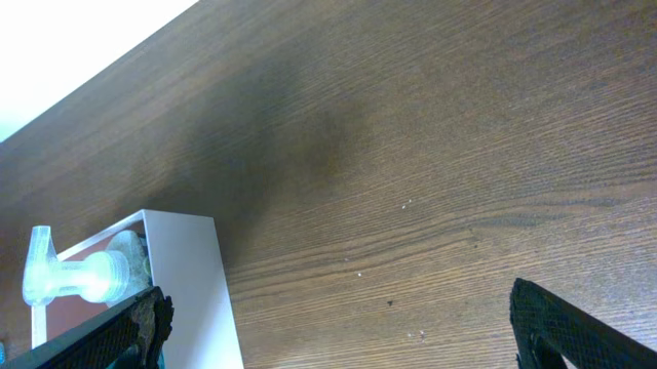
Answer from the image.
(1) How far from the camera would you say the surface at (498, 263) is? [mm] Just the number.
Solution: 259
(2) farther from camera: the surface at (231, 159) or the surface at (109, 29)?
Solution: surface at (109, 29)
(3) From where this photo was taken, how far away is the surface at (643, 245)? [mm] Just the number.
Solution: 224
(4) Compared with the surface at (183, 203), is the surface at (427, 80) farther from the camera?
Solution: No.
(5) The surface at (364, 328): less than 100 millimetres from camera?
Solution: No.
